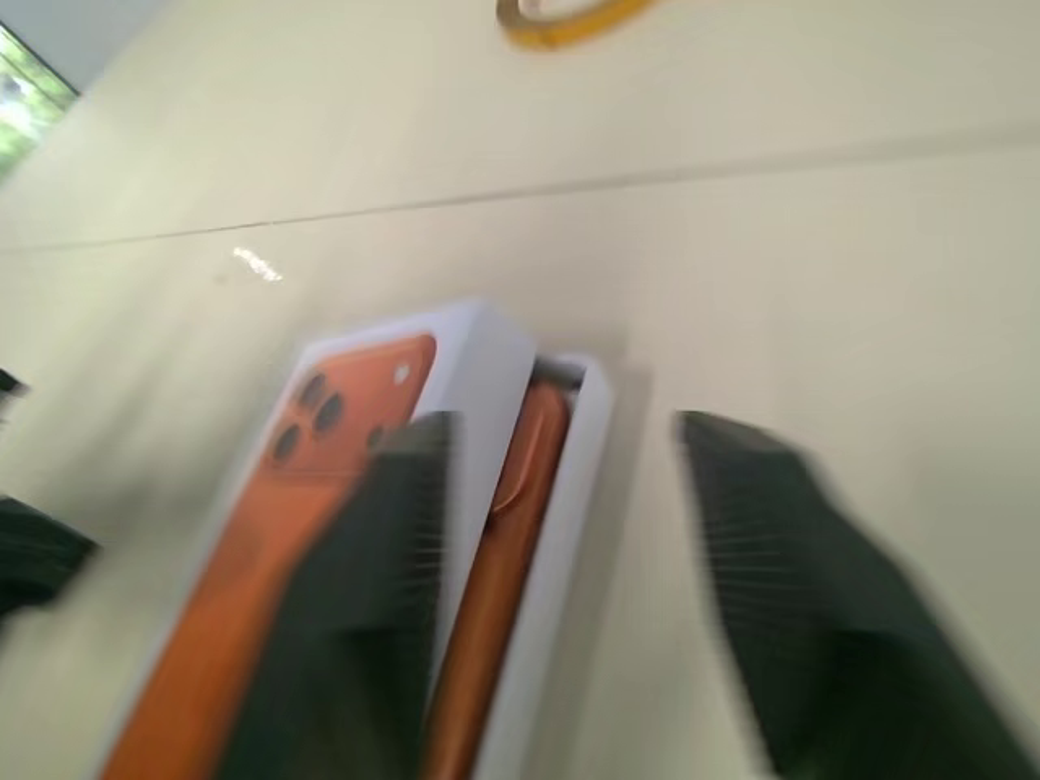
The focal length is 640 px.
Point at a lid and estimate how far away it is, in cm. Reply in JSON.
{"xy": [488, 374], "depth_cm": 16.5}
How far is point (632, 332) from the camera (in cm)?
20.6
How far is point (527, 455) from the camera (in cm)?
16.4
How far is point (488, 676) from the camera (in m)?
0.138
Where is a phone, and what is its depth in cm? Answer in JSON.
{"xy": [530, 454], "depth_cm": 16.4}
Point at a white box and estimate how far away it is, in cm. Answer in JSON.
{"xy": [567, 489], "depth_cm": 16.6}
